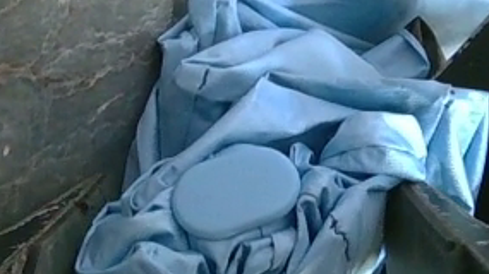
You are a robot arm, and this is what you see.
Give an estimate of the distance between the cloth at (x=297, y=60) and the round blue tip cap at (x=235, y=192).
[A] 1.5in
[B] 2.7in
A
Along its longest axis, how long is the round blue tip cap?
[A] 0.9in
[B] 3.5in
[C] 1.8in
A
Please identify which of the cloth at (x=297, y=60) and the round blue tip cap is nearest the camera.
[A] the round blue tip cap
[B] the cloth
A
